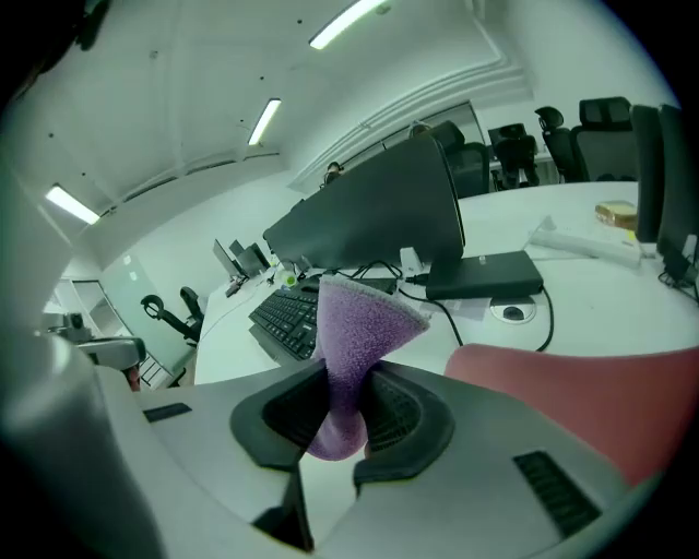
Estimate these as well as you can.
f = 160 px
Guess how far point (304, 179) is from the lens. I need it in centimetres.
Point (304, 179) sits about 391.6 centimeters away.
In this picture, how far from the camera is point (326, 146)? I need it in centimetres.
Around 303.3 centimeters.
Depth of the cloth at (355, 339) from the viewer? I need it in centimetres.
8.3 centimeters from the camera.
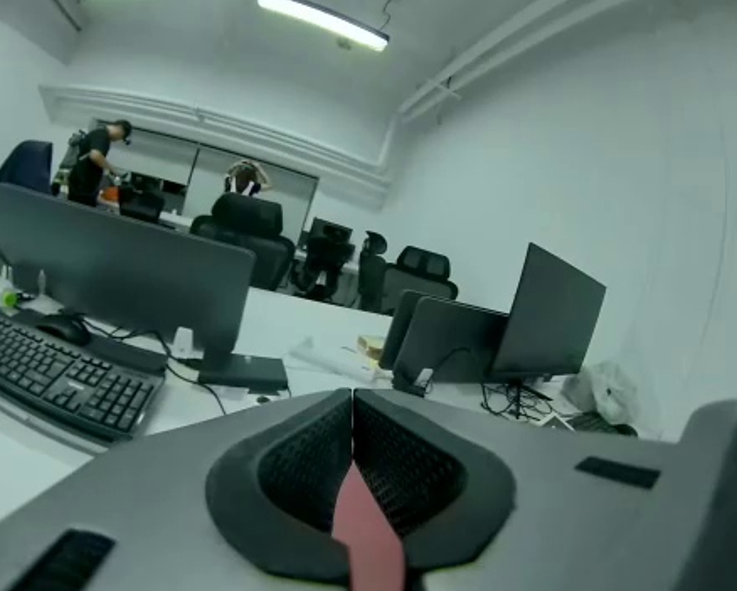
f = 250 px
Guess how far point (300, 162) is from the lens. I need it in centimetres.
Point (300, 162) sits about 301.3 centimeters away.
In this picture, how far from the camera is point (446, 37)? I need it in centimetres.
Around 175.7 centimeters.
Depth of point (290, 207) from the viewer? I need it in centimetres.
334.1 centimeters from the camera.
